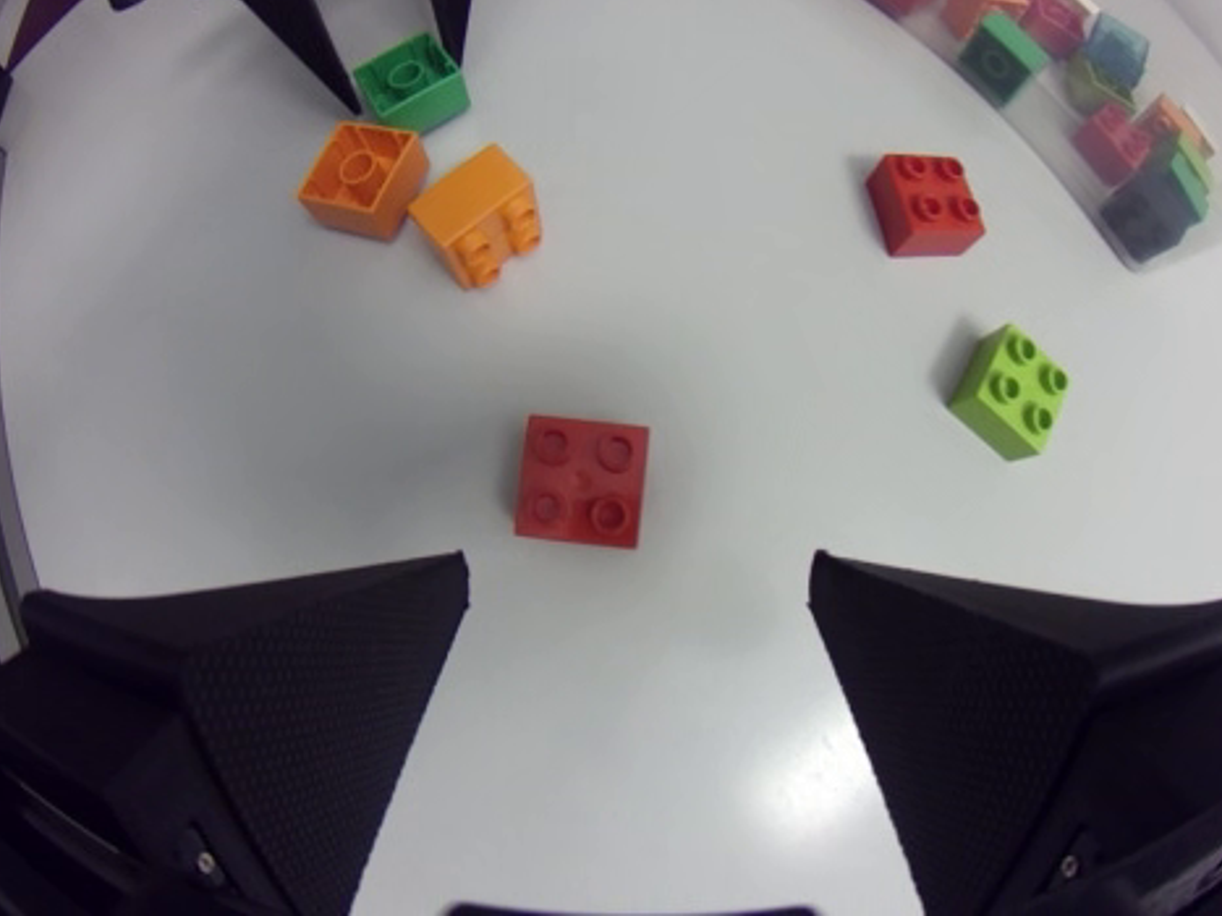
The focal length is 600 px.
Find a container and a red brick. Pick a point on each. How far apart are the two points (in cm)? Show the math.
Container: pixel (1089, 105), depth ≈ 16.2 cm
Red brick: pixel (584, 477), depth ≈ 14.9 cm
Difference across the image ≈ 23.5 cm
Depth difference = 16.2 − 14.9 = 1.3 cm
Distance = √(difference across the image² + depth difference²) = √(23.5² + 1.3²) = 23.5 cm
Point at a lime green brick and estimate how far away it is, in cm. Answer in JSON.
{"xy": [1013, 391], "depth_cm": 16.0}
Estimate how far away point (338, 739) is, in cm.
6.1
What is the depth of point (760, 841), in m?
0.147
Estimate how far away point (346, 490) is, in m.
0.162
